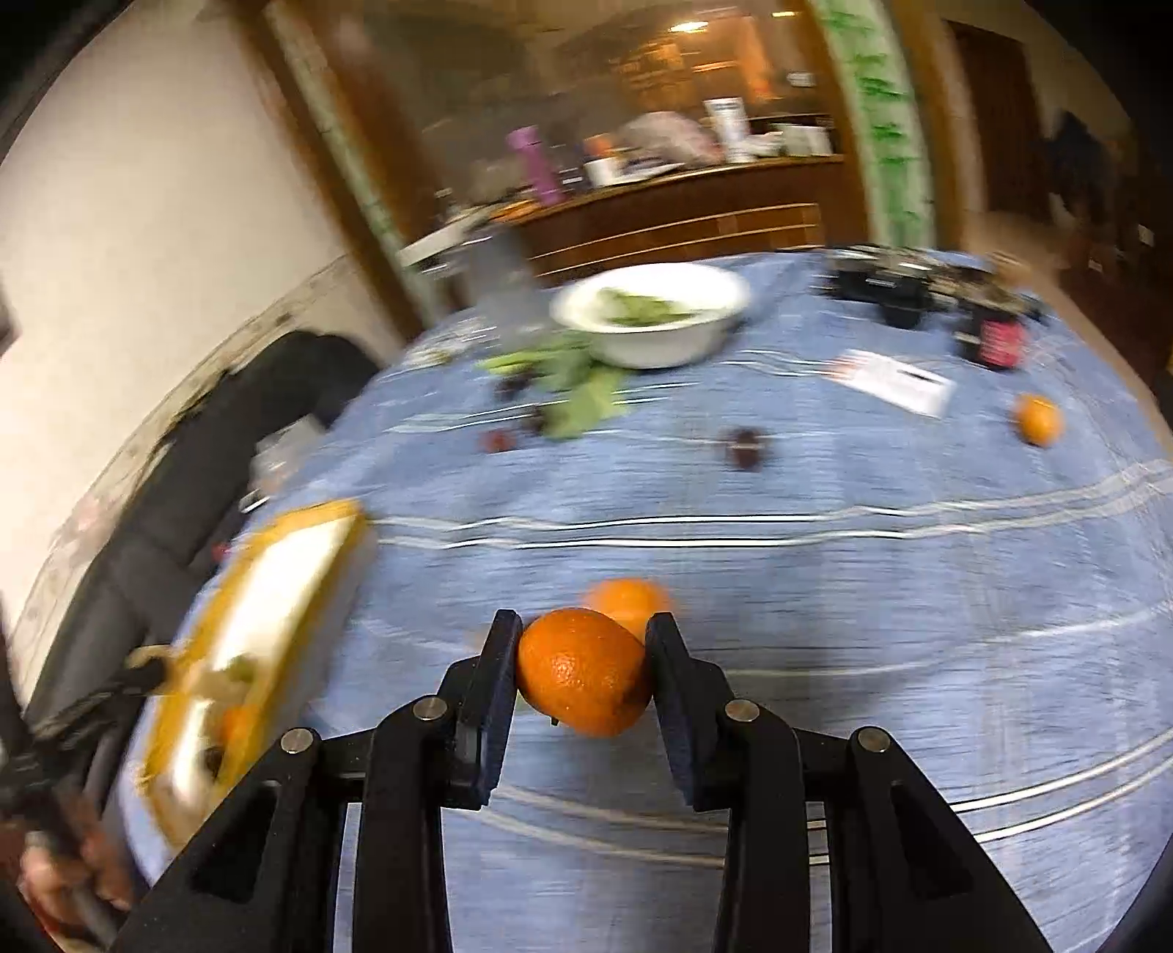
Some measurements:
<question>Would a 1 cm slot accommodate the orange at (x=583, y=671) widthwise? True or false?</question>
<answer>false</answer>
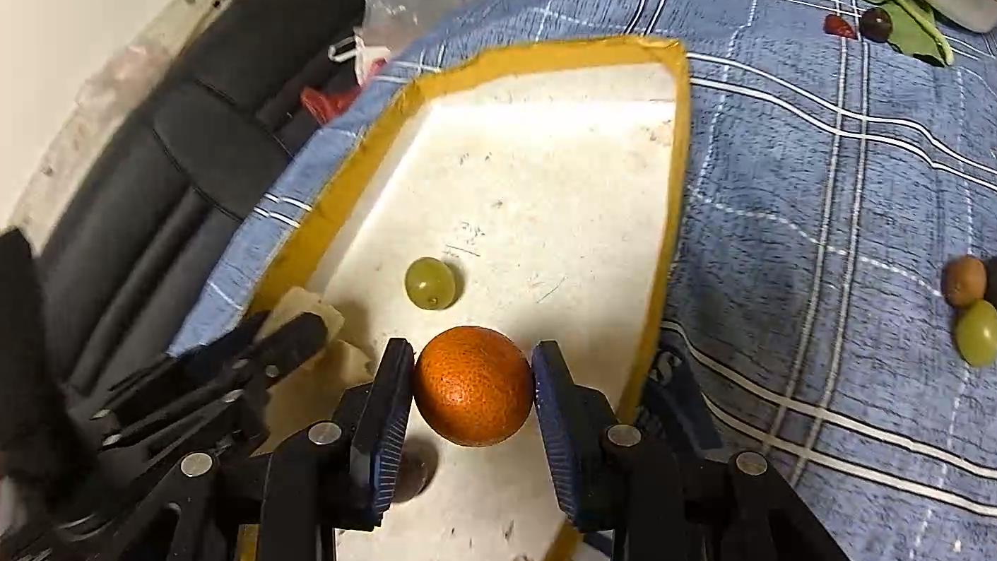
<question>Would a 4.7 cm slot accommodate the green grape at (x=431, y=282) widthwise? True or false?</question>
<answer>true</answer>
